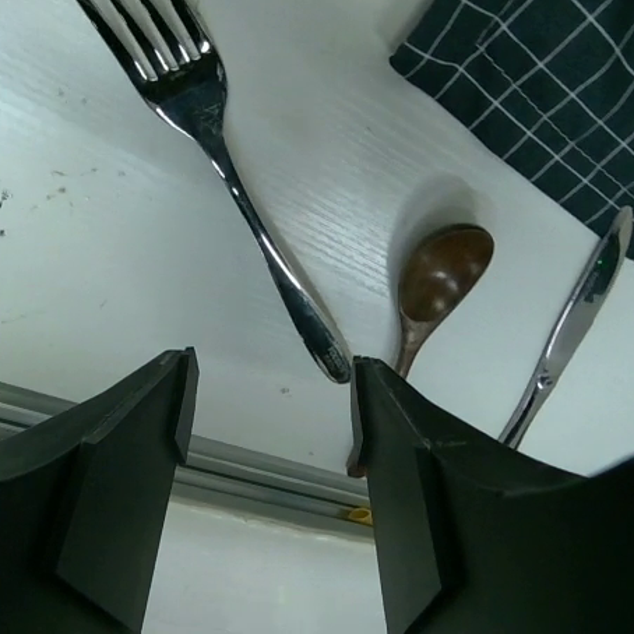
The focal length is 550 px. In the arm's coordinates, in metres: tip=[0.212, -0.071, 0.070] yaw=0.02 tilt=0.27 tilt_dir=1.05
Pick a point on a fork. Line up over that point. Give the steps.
Fork: at (243, 201)
Where the gripper would land: (251, 242)
Offset right in the picture ≈ -0.002 m
Offset up in the picture ≈ 0.018 m
Picture right, in the arm's axes = (cos(yaw), sin(yaw)) = (cos(0.02), sin(0.02)) = (1.000, 0.020)
Picture up, in the arm's axes = (-sin(yaw), cos(yaw)) = (-0.020, 1.000)
Move = offset right × picture right + offset up × picture up = -0.002 × (1.000, 0.020) + 0.018 × (-0.020, 1.000) = (-0.002, 0.018) m
New position = tip + move = (0.212, -0.071) + (-0.002, 0.018) = (0.210, -0.053) m
Distance to move = √((-0.002)² + 0.018²) = 0.018 m
Lined up before the move (within 0.02 m)? 0.018 < 0.02, so yes
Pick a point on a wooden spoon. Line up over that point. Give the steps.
Wooden spoon: at (443, 273)
Where the gripper would land: (251, 242)
Offset right in the picture ≈ 0.069 m
Offset up in the picture ≈ -0.009 m
Picture right, in the arm's axes = (cos(yaw), sin(yaw)) = (cos(0.02), sin(0.02)) = (1.000, 0.020)
Picture up, in the arm's axes = (-sin(yaw), cos(yaw)) = (-0.020, 1.000)
Move = offset right × picture right + offset up × picture up = 0.069 × (1.000, 0.020) + (-0.009) × (-0.020, 1.000) = (0.069, -0.008) m
New position = tip + move = (0.212, -0.071) + (0.069, -0.008) = (0.281, -0.079) m
Distance to move = √(0.069² + (-0.008)²) = 0.069 m
Lined up before the move (within 0.02 m)? 0.069 ≥ 0.02, so no
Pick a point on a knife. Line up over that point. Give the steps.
Knife: at (573, 319)
Where the gripper would land: (251, 242)
Offset right in the picture ≈ 0.141 m
Offset up in the picture ≈ -0.050 m
Picture right, in the arm's axes = (cos(yaw), sin(yaw)) = (cos(0.02), sin(0.02)) = (1.000, 0.020)
Picture up, in the arm's axes = (-sin(yaw), cos(yaw)) = (-0.020, 1.000)
Move = offset right × picture right + offset up × picture up = 0.141 × (1.000, 0.020) + (-0.050) × (-0.020, 1.000) = (0.142, -0.047) m
New position = tip + move = (0.212, -0.071) + (0.142, -0.047) = (0.354, -0.118) m
Distance to move = √(0.142² + (-0.047)²) = 0.150 m
Lined up before the move (within 0.02 m)? 0.150 ≥ 0.02, so no
